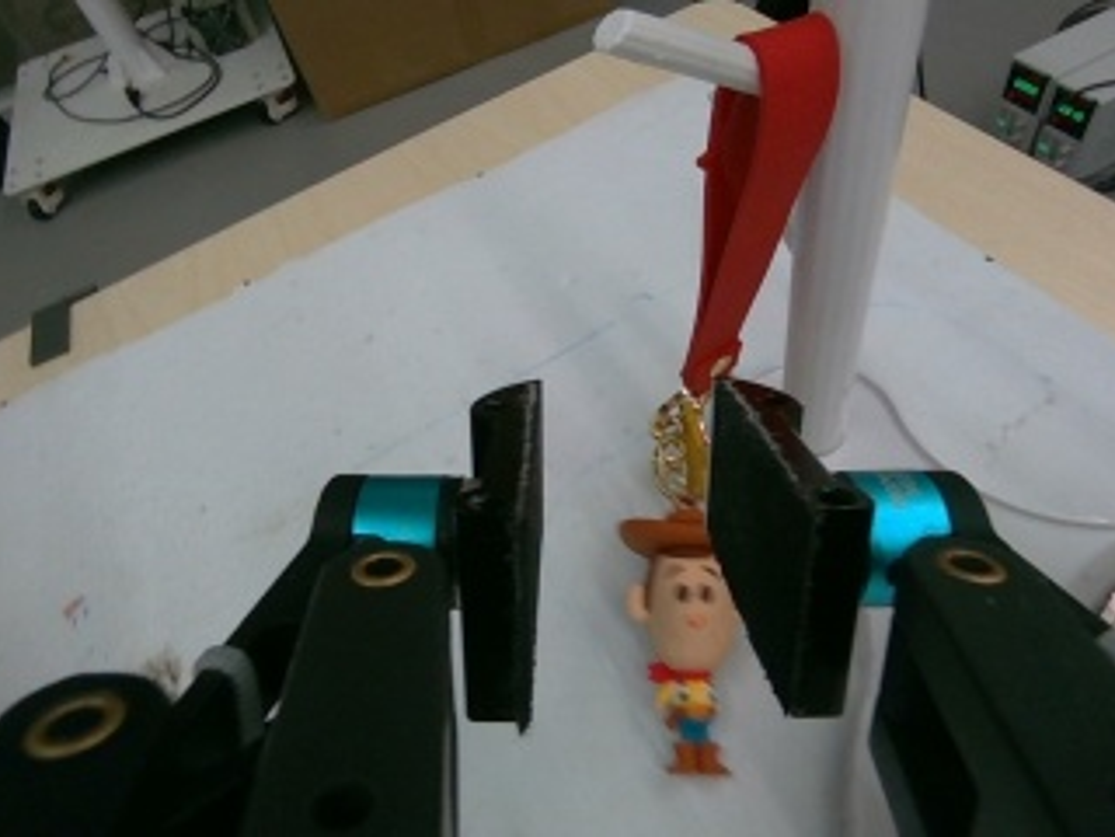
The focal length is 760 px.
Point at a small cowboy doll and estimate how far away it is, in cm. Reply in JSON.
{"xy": [681, 605], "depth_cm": 20.5}
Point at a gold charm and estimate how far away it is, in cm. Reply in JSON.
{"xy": [681, 441], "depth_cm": 24.7}
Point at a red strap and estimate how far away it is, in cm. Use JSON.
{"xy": [768, 130], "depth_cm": 14.3}
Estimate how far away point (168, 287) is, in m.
0.407
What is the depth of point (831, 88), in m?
0.142
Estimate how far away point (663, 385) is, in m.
0.282
